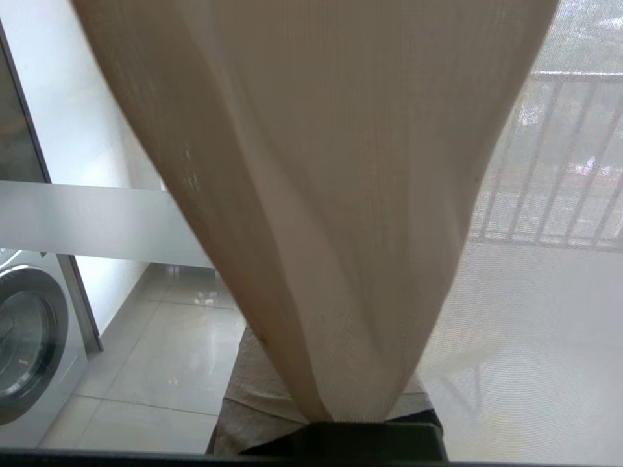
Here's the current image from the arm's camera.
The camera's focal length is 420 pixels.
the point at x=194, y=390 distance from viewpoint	163.7 centimeters
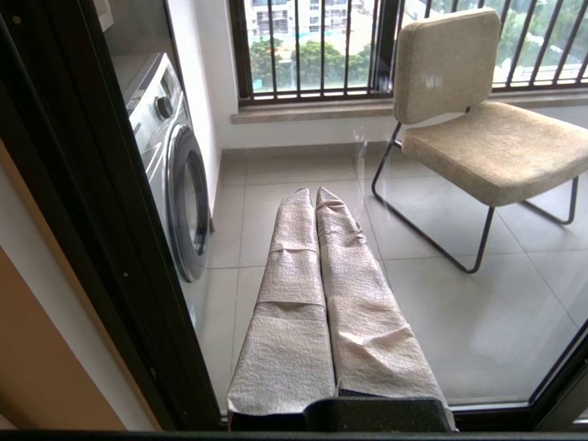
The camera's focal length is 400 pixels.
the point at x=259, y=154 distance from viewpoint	222.8 centimeters
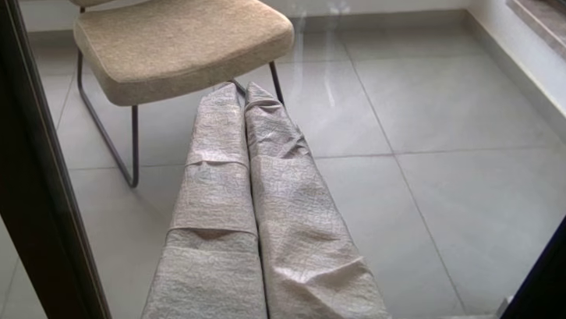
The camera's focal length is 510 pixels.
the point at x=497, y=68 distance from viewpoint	214.5 centimeters
